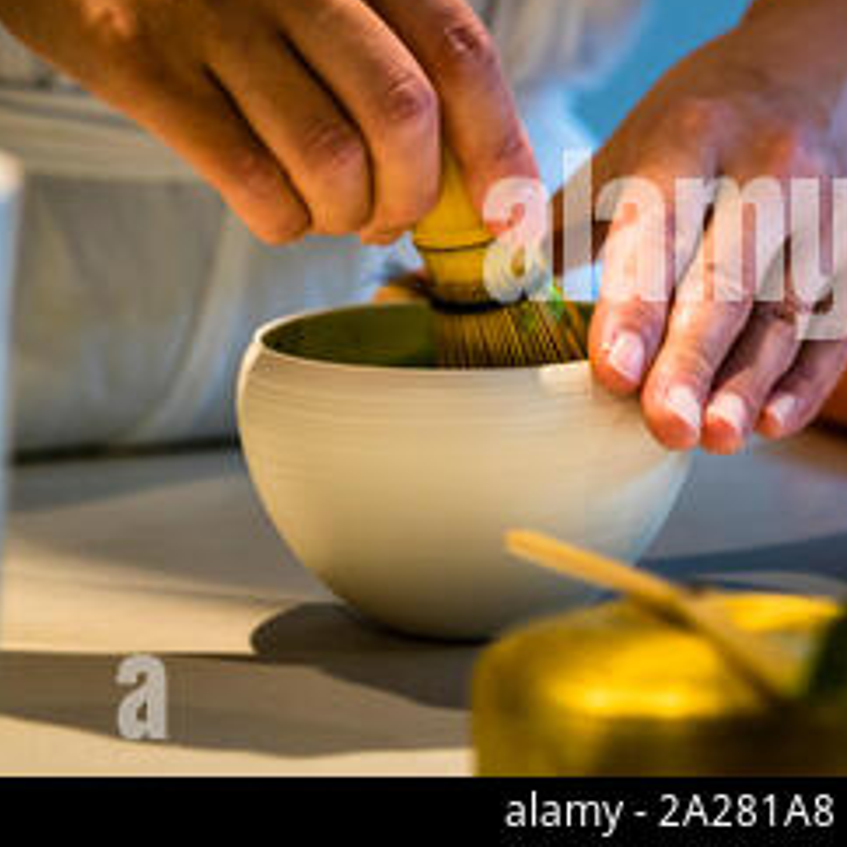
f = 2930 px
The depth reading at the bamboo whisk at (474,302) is 849 mm.
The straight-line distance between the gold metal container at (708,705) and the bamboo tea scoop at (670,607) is 32 mm.
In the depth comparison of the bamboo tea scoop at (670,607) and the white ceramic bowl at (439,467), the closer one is the bamboo tea scoop.
